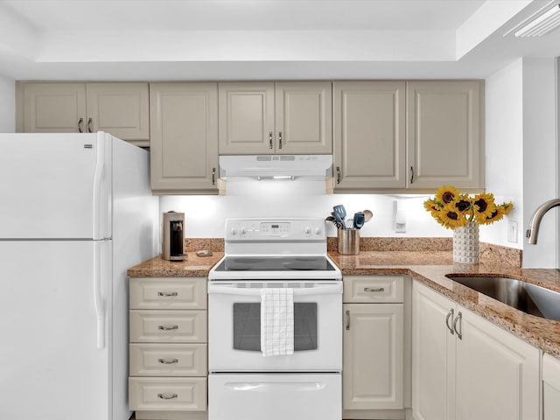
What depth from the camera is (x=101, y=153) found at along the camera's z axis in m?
1.83

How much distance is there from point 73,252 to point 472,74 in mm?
2650

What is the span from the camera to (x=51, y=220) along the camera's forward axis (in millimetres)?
1833

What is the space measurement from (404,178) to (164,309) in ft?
5.81

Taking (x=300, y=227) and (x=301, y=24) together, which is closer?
(x=301, y=24)

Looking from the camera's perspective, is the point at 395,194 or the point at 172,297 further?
the point at 395,194

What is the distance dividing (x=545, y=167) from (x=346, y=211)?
127cm

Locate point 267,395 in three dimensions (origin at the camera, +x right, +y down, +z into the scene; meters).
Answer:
(-0.07, 1.05, 2.00)

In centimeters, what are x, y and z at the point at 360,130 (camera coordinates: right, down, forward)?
(55, -54, 241)

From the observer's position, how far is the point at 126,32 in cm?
212

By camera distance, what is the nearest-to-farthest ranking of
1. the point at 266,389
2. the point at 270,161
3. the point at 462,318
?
the point at 462,318 < the point at 266,389 < the point at 270,161

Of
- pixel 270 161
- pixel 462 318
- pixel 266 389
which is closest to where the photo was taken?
pixel 462 318

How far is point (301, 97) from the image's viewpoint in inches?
94.7

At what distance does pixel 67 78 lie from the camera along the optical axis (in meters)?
2.36

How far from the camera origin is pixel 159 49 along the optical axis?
6.96ft

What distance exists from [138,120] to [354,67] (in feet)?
4.85

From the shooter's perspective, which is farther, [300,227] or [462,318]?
[300,227]

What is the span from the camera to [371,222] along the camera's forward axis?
276 cm

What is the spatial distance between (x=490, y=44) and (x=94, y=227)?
2.31m

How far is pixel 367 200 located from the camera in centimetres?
274

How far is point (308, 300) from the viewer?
2018 mm

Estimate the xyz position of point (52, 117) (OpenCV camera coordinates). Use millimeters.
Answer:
(-1548, -629, 2400)

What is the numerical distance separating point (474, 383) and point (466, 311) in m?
0.27
